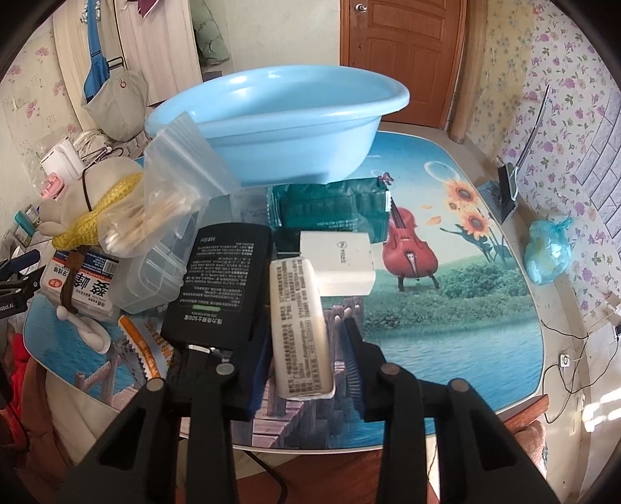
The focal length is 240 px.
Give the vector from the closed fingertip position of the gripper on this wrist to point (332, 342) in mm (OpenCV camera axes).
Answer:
(13, 11, 6)

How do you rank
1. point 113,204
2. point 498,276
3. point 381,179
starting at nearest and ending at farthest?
point 113,204, point 498,276, point 381,179

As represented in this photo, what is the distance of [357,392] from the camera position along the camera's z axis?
0.243 feet

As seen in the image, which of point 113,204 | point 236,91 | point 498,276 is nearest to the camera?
point 113,204

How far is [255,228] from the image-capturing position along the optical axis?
0.156 m

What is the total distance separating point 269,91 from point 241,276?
10.80 inches

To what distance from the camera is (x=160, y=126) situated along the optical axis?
122 mm

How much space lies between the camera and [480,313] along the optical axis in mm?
137

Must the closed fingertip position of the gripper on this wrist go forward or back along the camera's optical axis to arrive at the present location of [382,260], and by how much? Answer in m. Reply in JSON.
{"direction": "forward", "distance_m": 0.038}

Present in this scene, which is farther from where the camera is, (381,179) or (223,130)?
(381,179)

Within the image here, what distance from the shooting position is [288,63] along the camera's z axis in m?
1.115

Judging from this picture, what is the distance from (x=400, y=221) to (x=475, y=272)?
7.8cm

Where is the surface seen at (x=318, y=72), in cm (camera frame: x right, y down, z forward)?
(1.4, -25.3, 24.4)

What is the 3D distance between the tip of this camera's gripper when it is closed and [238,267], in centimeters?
5.5

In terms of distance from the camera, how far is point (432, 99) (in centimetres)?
127.4

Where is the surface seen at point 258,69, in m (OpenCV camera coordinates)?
(-0.068, -0.265, 0.244)

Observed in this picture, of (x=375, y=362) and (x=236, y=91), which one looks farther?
(x=236, y=91)

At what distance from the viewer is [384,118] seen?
145.4 centimetres

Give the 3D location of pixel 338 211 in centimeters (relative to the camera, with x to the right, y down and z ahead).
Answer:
(2.0, -3.3, 15.5)

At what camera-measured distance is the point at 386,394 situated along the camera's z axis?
0.220 ft

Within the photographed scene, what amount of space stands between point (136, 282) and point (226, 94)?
0.270 m

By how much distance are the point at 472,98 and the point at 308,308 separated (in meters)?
1.872

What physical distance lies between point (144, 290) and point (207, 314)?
3.9 cm

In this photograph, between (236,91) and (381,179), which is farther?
(236,91)

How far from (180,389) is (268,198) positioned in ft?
0.396

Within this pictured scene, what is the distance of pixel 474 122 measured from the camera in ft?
3.825

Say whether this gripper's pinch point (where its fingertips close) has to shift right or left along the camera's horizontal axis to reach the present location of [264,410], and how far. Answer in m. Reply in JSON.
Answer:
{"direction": "left", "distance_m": 0.025}
